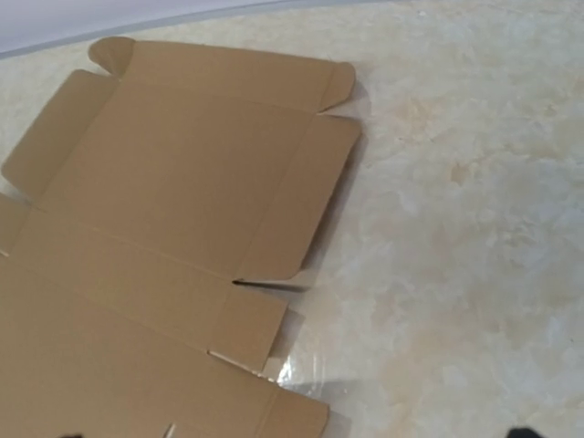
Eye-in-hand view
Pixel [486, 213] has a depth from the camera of 359 mm.
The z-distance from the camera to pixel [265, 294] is 366 mm.
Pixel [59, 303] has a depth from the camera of 403 mm.
